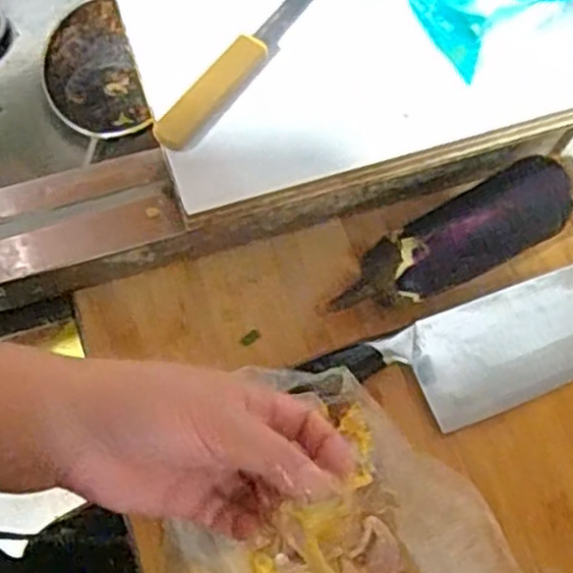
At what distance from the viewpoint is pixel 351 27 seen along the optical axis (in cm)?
57.1

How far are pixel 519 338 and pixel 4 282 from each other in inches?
13.94

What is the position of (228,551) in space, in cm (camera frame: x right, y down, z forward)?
(-3.5, 15.8, 45.2)

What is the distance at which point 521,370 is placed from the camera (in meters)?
0.54

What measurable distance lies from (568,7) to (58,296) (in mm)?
391

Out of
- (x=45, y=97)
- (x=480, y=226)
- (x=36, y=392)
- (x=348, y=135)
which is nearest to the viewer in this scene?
(x=36, y=392)

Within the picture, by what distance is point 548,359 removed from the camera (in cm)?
54.2

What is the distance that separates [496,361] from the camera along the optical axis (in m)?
0.54

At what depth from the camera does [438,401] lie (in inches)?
20.59

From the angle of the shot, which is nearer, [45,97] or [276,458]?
[276,458]

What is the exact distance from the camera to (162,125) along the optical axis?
48.0cm

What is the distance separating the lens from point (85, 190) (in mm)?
520

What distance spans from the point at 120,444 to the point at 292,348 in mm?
227

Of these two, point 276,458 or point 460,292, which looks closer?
point 276,458

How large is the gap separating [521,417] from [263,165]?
24.4cm

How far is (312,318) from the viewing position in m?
0.55

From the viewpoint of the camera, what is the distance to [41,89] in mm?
818

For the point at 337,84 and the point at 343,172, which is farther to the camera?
the point at 337,84

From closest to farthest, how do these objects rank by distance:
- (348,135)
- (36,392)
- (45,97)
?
(36,392) < (348,135) < (45,97)

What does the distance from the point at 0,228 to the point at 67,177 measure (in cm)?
5.7

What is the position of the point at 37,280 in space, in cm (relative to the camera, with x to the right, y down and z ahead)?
(-16.6, -0.4, 50.3)

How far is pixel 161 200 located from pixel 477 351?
0.794ft

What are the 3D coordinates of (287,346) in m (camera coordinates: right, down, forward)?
(0.000, 0.042, 0.537)
